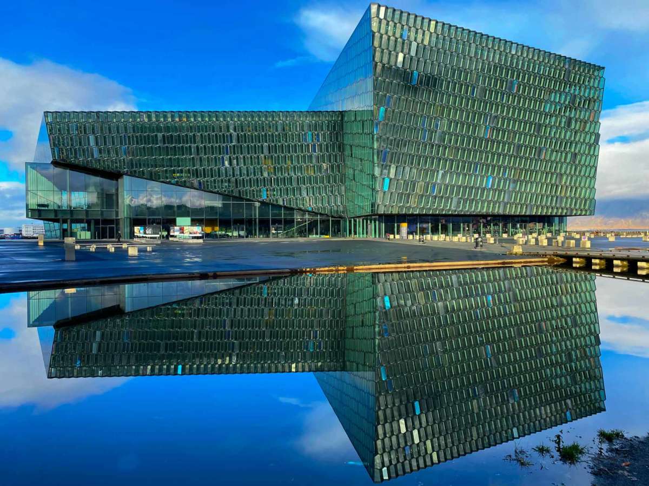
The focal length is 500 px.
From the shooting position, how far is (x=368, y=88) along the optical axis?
72125mm

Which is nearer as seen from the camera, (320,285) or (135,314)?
(135,314)

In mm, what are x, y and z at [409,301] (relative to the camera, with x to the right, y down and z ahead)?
(2746, 1874, 16219)

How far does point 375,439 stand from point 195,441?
2197mm

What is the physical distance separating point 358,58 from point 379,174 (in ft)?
60.3

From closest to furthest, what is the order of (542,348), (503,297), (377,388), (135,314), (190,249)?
(377,388) < (542,348) < (135,314) < (503,297) < (190,249)

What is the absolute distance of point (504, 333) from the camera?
469 inches

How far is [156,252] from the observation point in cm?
4341

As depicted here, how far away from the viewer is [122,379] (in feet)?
28.3

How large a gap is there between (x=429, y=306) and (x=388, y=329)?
378cm

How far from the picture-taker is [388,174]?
73.4 m

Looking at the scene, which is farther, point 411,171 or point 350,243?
point 411,171

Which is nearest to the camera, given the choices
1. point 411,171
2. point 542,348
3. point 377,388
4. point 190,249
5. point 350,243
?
point 377,388

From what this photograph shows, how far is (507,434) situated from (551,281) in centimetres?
1733

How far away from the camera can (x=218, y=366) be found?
9.46 meters

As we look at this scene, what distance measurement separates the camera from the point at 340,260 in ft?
107

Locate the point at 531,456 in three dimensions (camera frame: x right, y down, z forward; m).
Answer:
(2.38, 2.46, 5.79)

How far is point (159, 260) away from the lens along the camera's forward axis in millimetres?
33031

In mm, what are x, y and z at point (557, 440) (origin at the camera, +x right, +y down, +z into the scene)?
(2867, 2434, 6195)

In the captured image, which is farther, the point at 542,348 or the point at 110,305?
the point at 110,305

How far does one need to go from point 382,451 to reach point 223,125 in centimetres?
7781

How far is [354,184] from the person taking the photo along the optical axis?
79.2m

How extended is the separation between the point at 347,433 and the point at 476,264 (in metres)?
24.5
